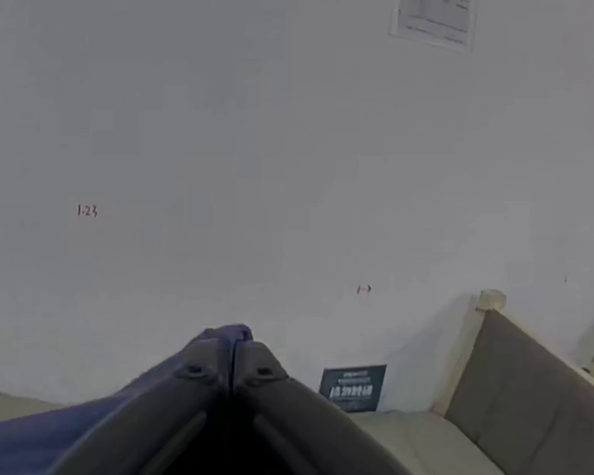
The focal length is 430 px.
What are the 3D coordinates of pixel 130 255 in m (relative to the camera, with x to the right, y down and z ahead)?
(-0.329, 0.043, 0.818)

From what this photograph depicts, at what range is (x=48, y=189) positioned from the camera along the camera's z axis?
2.397 feet

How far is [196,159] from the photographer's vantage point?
79.0 centimetres

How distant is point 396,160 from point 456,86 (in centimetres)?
22.3

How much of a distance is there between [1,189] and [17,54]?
267 millimetres

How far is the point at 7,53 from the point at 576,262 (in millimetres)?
1597

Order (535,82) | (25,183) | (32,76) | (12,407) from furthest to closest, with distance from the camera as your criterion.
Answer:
(535,82) > (12,407) > (25,183) > (32,76)

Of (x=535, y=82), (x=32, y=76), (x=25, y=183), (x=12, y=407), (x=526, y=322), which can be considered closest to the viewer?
(x=32, y=76)

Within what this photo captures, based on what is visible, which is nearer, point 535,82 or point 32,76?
point 32,76

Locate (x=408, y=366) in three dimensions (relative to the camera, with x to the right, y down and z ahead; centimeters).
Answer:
(29.9, 34.7, 111.4)

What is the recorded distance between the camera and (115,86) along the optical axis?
703mm

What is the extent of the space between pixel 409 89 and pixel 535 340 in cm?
62.1

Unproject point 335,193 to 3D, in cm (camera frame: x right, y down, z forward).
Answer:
(8.1, -8.9, 89.2)

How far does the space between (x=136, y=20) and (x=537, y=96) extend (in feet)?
3.16

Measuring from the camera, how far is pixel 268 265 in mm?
904

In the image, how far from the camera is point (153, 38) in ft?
2.27

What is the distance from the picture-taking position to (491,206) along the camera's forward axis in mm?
1022

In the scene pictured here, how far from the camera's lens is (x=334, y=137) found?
33.52 inches

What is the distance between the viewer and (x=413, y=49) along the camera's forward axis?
2.743ft

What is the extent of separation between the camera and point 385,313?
103.1 centimetres

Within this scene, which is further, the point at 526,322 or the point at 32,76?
the point at 526,322

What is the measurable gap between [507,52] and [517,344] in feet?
2.23

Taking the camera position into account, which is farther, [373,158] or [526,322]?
[526,322]
